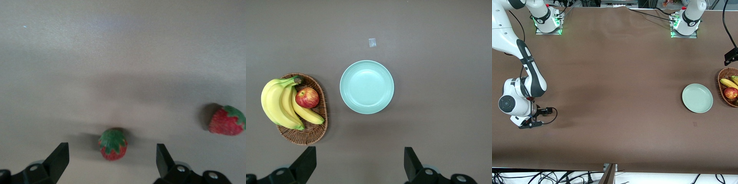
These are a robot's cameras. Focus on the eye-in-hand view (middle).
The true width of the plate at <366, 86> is 0.20 meters.
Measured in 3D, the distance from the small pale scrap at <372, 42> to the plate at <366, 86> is 0.16 meters.
